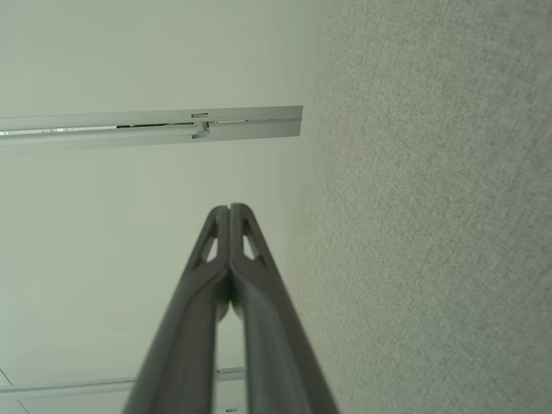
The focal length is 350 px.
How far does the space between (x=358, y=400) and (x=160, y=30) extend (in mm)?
623

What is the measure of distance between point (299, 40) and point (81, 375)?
1244mm

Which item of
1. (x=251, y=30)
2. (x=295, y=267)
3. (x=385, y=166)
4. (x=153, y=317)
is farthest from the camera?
(x=153, y=317)

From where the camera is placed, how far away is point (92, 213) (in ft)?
2.567

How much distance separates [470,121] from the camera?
167mm

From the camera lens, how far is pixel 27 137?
625mm

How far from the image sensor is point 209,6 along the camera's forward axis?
0.592 meters

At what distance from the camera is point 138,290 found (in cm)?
97.3

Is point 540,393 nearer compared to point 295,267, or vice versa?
point 540,393

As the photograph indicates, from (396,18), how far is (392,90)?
41 millimetres

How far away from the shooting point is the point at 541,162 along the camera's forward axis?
0.140 metres

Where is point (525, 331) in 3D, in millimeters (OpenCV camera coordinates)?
(97, 49, 155)

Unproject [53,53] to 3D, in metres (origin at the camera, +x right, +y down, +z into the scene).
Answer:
(-0.407, -0.285, 0.576)

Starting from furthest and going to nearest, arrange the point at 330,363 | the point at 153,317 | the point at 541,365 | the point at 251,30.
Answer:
the point at 153,317, the point at 251,30, the point at 330,363, the point at 541,365

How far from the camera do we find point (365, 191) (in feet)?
0.862

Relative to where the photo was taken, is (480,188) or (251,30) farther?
(251,30)

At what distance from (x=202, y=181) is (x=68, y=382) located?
0.931m

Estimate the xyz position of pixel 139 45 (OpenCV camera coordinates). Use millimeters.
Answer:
(-251, -300, 605)

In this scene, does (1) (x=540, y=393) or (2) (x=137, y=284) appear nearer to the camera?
(1) (x=540, y=393)

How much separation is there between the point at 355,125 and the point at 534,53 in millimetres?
139

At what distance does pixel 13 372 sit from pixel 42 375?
0.302 feet

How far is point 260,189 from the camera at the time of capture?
865mm

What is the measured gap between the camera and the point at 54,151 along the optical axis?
0.671 m
